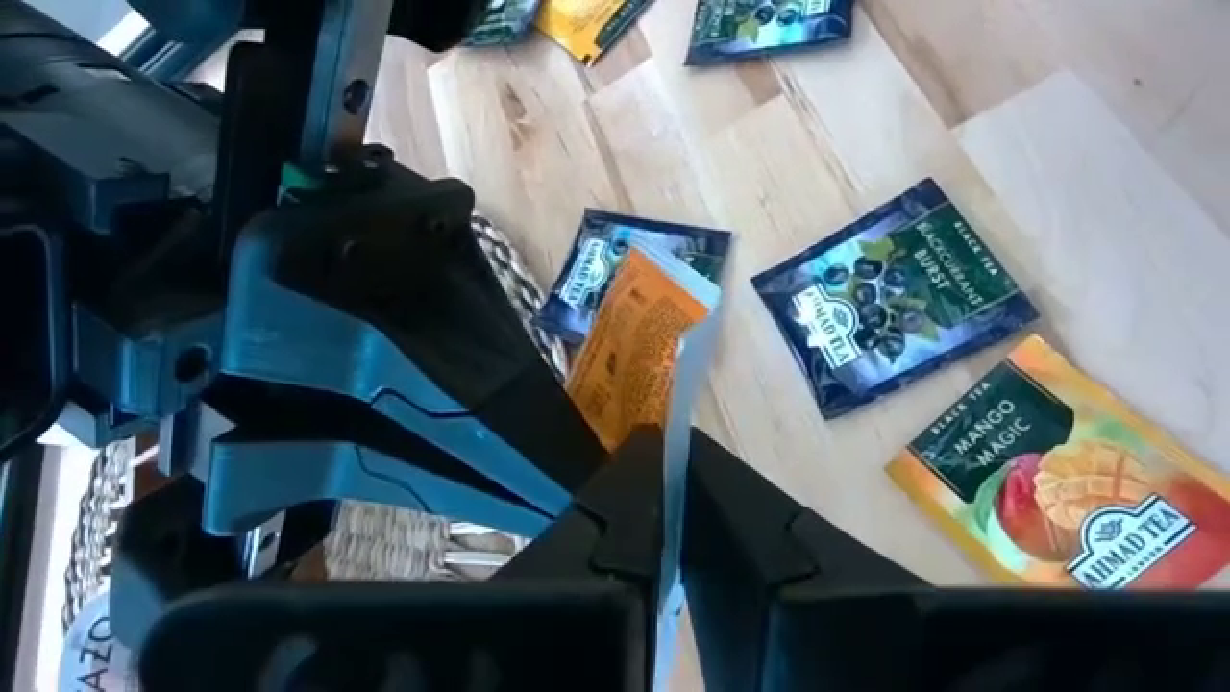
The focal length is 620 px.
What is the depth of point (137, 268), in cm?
11.4
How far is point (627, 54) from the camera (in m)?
0.319
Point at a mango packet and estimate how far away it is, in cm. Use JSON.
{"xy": [1048, 471], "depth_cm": 18.5}
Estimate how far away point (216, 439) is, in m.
0.116
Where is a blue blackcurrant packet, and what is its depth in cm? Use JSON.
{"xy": [902, 296], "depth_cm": 21.9}
